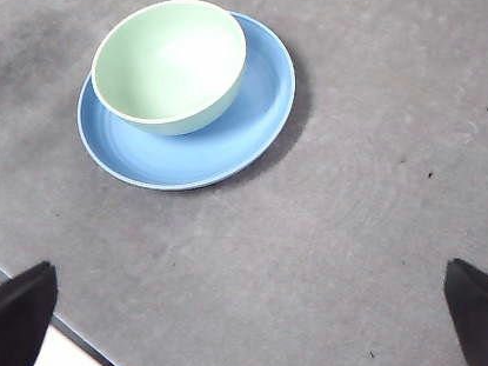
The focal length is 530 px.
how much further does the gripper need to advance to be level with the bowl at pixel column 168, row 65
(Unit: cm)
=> 38.8cm
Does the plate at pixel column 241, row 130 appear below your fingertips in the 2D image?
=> no
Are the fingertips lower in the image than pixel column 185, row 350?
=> no
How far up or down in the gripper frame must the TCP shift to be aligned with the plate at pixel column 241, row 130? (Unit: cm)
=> 7.9cm down
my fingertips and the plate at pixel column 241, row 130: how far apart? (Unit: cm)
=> 34.3cm
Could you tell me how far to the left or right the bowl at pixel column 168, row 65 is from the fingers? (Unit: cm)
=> 7.7cm to the left
